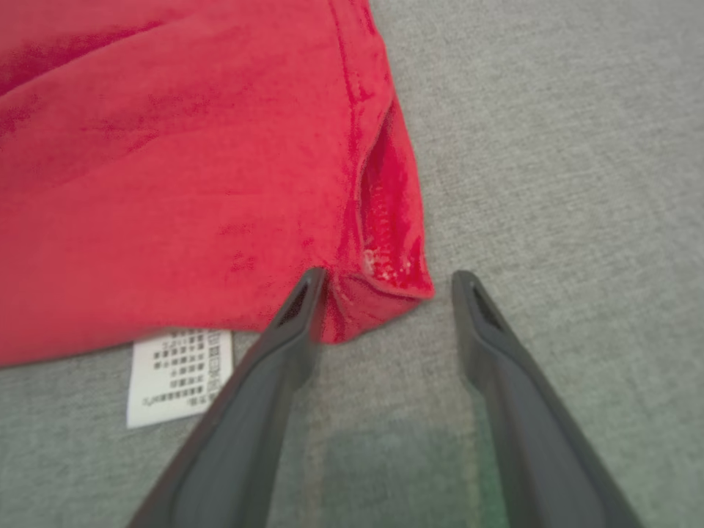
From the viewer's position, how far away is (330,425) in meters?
0.086

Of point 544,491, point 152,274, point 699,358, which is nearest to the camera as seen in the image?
point 544,491

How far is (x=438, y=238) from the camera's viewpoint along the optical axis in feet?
0.331

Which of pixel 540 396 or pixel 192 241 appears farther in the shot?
pixel 192 241

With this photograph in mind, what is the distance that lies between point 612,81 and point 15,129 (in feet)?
0.668

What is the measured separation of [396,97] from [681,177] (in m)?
0.093

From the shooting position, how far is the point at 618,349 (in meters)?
0.082

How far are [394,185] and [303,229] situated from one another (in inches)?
1.19

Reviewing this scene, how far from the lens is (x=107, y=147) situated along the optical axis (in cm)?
12.5

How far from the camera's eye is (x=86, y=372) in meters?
0.102

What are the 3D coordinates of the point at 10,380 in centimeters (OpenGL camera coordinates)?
(-9.4, -3.2, -10.5)

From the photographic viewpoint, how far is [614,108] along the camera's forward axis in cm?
11.0

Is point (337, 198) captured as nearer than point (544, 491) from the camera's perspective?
No

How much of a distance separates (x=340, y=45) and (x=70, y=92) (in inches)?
3.67

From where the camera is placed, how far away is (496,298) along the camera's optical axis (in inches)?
3.61

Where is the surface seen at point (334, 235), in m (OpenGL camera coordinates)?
(-0.005, 0.008, -0.104)

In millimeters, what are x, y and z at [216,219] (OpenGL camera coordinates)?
(-40, 13, -110)

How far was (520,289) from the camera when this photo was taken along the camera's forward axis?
0.299 feet

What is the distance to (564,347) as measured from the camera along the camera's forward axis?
3.31 inches

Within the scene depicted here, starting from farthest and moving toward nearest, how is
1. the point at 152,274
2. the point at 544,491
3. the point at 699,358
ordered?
the point at 152,274
the point at 699,358
the point at 544,491

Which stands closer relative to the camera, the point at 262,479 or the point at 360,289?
the point at 262,479

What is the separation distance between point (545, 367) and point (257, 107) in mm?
120
